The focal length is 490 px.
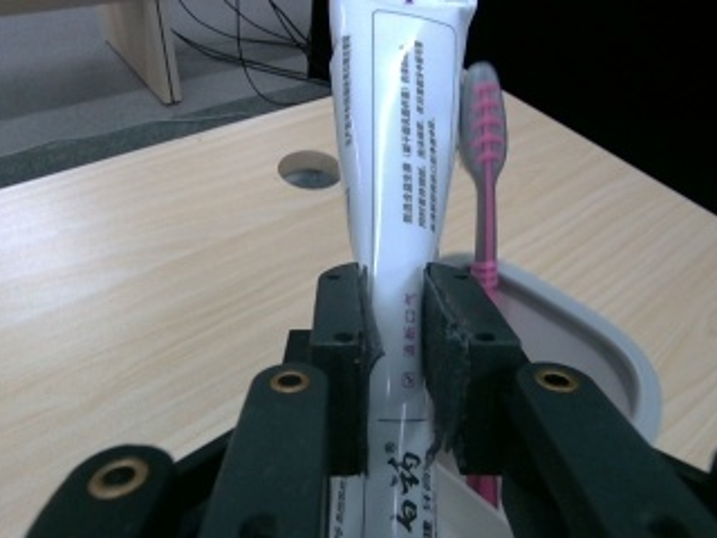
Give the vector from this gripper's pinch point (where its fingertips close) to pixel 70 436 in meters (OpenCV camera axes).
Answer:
(-0.138, 0.068, 0.103)

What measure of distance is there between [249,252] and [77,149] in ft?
4.334

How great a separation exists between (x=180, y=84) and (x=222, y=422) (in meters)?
1.674

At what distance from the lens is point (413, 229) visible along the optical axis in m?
0.105

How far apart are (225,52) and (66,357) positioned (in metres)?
1.811

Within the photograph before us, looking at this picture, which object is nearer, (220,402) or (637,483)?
(637,483)

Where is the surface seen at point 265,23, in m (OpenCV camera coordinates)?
(-0.364, -0.961, 1.894)

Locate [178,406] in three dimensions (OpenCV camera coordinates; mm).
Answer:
(-87, 66, 233)

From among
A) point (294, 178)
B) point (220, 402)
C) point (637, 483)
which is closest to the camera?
point (637, 483)

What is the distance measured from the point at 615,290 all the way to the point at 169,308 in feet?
0.915

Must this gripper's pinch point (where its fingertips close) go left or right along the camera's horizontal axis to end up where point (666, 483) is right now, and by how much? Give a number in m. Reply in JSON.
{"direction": "right", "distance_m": 0.025}

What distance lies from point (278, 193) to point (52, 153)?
1.288 metres

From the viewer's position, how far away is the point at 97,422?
0.729 ft

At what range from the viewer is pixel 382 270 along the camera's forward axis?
10.3 centimetres

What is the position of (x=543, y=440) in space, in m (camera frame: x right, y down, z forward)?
(0.024, 0.022, 0.062)

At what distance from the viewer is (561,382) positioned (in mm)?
73

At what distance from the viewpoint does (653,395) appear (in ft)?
0.431

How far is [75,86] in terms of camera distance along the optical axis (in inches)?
62.08

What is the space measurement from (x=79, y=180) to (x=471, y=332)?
338 millimetres

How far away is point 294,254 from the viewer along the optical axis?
310 millimetres

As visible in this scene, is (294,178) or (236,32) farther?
(236,32)

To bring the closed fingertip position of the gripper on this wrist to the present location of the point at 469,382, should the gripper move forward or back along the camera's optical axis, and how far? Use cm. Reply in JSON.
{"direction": "back", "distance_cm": 3.6}

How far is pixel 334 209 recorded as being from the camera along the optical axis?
34.6cm

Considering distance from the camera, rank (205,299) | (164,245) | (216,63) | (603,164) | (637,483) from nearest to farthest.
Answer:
(637,483) → (205,299) → (164,245) → (603,164) → (216,63)

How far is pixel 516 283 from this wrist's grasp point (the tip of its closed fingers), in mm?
63

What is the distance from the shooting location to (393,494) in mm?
95

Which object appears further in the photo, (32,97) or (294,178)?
(32,97)
